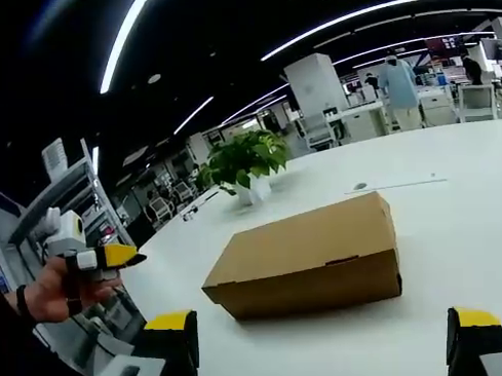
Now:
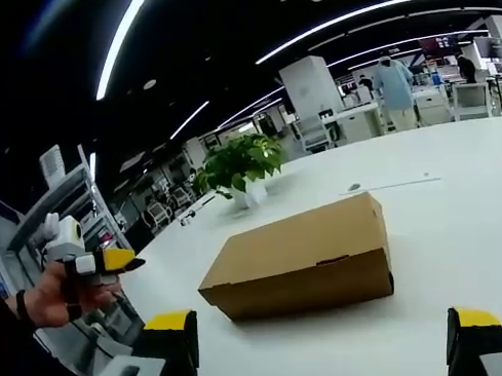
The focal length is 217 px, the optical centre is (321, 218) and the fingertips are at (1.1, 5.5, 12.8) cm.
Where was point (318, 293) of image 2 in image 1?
[325, 293]
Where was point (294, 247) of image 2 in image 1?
[301, 245]
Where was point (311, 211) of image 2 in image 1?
[318, 209]
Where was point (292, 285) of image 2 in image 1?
[296, 285]
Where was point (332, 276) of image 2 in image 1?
[339, 277]
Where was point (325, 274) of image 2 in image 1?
[333, 275]
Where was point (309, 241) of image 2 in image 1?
[316, 240]
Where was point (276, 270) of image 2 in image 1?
[283, 269]
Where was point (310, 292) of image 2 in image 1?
[316, 292]
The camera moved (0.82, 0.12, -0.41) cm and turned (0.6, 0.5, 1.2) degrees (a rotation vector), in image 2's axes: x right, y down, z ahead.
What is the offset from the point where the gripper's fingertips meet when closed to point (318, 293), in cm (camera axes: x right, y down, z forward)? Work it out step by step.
In image 1: (325, 293)
Lens distortion: small
Without the rotation = (325, 293) rotated by (-0.6, -0.5, -1.2) degrees = (325, 295)
Disparity in x = 325 - 318 = 7 px, too small to triangulate
Estimated depth ≈ 27.8 cm
Right of the camera ≈ -0.3 cm
Down from the camera ≈ 10.0 cm
Offset = (right, down, depth) - fingertips = (-0.3, 10.0, 27.8) - (1.1, 5.5, 12.8) = (-1.4, 4.5, 15.0) cm
Would the fingertips close on that exact spot? no
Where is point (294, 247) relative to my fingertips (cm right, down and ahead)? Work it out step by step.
In image 1: (301, 245)
Lens distortion: small
Without the rotation = (301, 245) rotated by (-0.6, -0.5, -1.2) degrees = (300, 248)
Disparity in x = 300 - 294 = 6 px, too small to triangulate
Estimated depth ≈ 30.2 cm
Right of the camera = (x - centre x) * depth / focal length = (294 - 321) * 30.2 / 217 = -3.8 cm
Down from the camera = (y - centre y) * depth / focal length = (247 - 218) * 30.2 / 217 = 4.0 cm
Offset = (right, down, depth) - fingertips = (-3.8, 4.0, 30.2) - (1.1, 5.5, 12.8) = (-4.9, -1.5, 17.4) cm
Would the fingertips close on that exact spot? no
